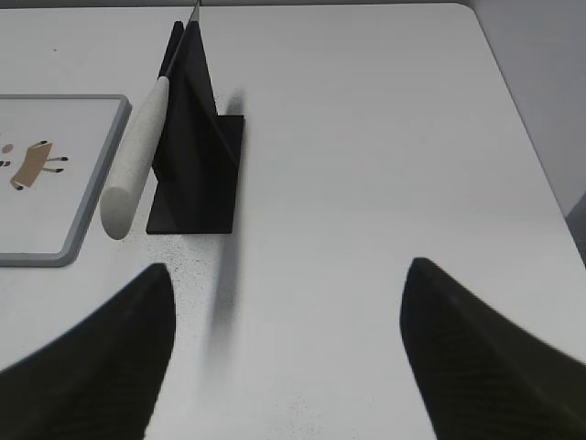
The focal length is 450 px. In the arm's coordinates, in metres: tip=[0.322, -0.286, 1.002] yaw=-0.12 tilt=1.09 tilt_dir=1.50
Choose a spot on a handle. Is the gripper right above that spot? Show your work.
Handle: at (135, 164)
Spot straight below the gripper: below the picture
Offset right in the picture ~ -0.096 m
Offset up in the picture ~ 0.129 m
Picture right, in the arm's axes = (cos(yaw), sin(yaw)) = (cos(-0.12), sin(-0.12)) = (0.993, -0.120)
Picture up, in the arm's axes = (-sin(yaw), cos(yaw)) = (0.120, 0.993)
Move = offset right * picture right + offset up * picture up = -0.096 * (0.993, -0.120) + 0.129 * (0.120, 0.993) = (-0.080, 0.140) m
New position = tip + move = (0.322, -0.286) + (-0.080, 0.140) = (0.242, -0.146) m
Length of the move = sqrt((-0.080)**2 + 0.140**2) = 0.161 m
Lined up (within 0.02 m)? 0.161 >= 0.02, so no
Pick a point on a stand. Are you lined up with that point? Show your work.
Stand: at (197, 156)
Spot straight below the gripper: below the picture
Offset right in the picture ~ -0.093 m
Offset up in the picture ~ 0.226 m
Picture right, in the arm's axes = (cos(yaw), sin(yaw)) = (cos(-0.12), sin(-0.12)) = (0.993, -0.120)
Picture up, in the arm's axes = (-sin(yaw), cos(yaw)) = (0.120, 0.993)
Move = offset right * picture right + offset up * picture up = -0.093 * (0.993, -0.120) + 0.226 * (0.120, 0.993) = (-0.065, 0.236) m
New position = tip + move = (0.322, -0.286) + (-0.065, 0.236) = (0.257, -0.050) m
Length of the move = sqrt((-0.065)**2 + 0.236**2) = 0.245 m
Lined up (within 0.02 m)? 0.245 >= 0.02, so no
